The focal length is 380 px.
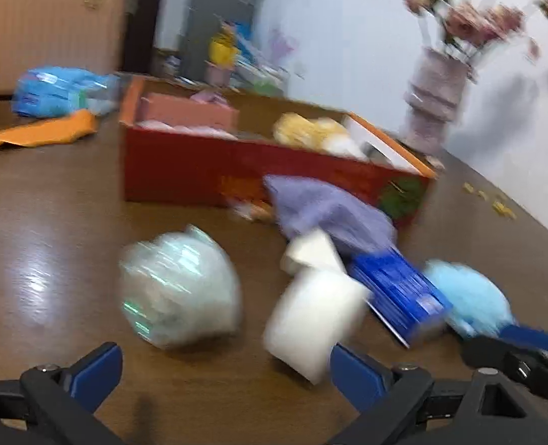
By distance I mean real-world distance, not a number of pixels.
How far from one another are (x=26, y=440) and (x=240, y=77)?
2.448 metres

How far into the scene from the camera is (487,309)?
26.6 cm

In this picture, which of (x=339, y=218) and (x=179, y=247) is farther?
(x=339, y=218)

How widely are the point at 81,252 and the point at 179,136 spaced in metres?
0.122

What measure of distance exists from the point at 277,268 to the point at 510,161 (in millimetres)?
807

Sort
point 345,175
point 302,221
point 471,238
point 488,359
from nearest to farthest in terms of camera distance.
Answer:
point 488,359
point 302,221
point 345,175
point 471,238

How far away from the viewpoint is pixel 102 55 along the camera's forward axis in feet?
1.756

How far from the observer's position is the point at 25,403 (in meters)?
0.073

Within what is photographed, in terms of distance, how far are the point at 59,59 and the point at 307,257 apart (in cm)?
53.3

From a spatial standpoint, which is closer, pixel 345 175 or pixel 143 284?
pixel 143 284

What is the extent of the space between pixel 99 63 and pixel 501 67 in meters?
0.943

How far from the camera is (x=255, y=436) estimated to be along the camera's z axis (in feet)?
0.541

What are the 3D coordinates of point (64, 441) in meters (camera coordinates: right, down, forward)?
(-0.041, 0.044, 0.057)

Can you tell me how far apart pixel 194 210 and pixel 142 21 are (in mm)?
4726

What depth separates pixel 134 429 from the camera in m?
0.149

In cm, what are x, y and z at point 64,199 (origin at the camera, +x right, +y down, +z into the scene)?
(-18.4, -2.4, 29.7)

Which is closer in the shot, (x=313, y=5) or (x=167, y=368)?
(x=167, y=368)

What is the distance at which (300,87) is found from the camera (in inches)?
79.55

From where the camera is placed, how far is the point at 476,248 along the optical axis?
0.446m

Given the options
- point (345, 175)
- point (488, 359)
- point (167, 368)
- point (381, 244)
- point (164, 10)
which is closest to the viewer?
point (488, 359)

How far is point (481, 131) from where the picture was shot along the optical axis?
890 mm

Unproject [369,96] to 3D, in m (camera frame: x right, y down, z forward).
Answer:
(0.393, -0.509, 1.429)

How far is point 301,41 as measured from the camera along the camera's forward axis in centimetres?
203.6
